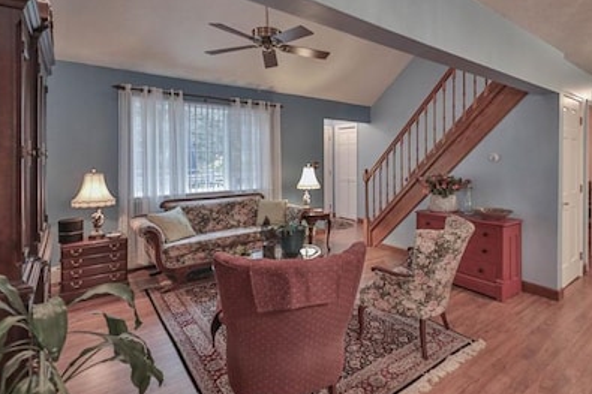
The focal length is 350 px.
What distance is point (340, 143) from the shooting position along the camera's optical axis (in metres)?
7.97

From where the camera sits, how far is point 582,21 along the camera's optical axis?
233 cm

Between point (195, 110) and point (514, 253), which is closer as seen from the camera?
point (514, 253)

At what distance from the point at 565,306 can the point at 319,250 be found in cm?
239

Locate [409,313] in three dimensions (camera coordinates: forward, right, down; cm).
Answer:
(236, 80, 80)

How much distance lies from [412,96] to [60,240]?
17.5ft

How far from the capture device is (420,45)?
1833mm

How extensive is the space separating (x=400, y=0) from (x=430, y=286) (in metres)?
1.83

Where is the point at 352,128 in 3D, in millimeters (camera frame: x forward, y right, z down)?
(7673, 1348, -1588)

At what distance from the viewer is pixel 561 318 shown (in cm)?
285

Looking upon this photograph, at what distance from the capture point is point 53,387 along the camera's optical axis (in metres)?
1.02

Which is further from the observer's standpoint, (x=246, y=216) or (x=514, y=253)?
(x=246, y=216)

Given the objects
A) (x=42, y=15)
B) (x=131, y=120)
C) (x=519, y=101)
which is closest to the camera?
(x=42, y=15)

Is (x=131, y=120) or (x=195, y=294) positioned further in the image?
(x=131, y=120)

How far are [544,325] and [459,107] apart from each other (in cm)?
278

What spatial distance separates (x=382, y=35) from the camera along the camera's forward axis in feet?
5.57

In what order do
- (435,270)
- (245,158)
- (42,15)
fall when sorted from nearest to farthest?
(42,15), (435,270), (245,158)

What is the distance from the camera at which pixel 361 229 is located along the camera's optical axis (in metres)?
6.57

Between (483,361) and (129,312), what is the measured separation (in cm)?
298

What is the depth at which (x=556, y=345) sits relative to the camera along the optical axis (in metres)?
2.45

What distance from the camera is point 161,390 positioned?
232 cm

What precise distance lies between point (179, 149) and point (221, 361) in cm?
304

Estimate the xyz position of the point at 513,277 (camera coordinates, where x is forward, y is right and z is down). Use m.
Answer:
(3.34, 2.23, 0.82)
